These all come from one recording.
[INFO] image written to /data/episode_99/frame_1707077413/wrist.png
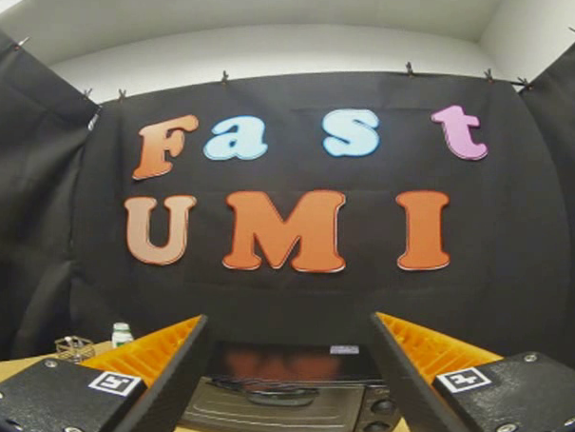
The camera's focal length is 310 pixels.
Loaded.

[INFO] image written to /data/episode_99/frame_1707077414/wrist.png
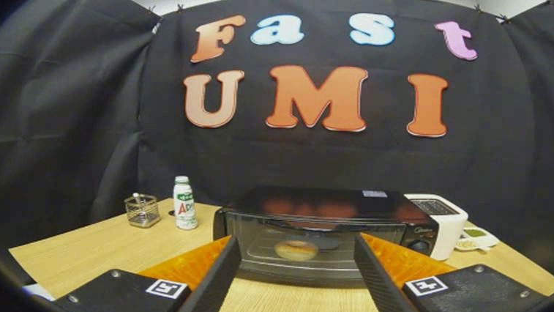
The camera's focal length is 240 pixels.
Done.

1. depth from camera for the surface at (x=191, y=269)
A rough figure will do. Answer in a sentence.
The distance from the camera to the surface at (x=191, y=269) is 100 mm.
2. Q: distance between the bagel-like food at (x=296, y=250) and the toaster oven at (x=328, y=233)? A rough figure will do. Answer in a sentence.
The direct distance between the bagel-like food at (x=296, y=250) and the toaster oven at (x=328, y=233) works out to 74 mm.
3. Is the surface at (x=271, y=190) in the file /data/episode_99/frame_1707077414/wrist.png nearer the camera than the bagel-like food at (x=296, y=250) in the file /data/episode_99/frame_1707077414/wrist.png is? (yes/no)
no
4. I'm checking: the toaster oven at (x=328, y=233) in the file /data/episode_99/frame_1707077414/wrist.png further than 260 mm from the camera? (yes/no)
yes
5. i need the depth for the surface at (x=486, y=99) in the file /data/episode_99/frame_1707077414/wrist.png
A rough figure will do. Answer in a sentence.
Relative to the camera, the surface at (x=486, y=99) in the file /data/episode_99/frame_1707077414/wrist.png sits at a depth of 646 mm.
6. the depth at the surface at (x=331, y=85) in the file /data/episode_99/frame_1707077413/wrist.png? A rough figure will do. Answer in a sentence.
The surface at (x=331, y=85) in the file /data/episode_99/frame_1707077413/wrist.png lies at roughly 990 mm from the camera.
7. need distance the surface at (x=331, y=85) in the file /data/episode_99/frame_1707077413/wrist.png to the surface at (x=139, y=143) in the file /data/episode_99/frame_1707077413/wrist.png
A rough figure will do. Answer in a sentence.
The direct distance between the surface at (x=331, y=85) in the file /data/episode_99/frame_1707077413/wrist.png and the surface at (x=139, y=143) in the file /data/episode_99/frame_1707077413/wrist.png works out to 758 mm.
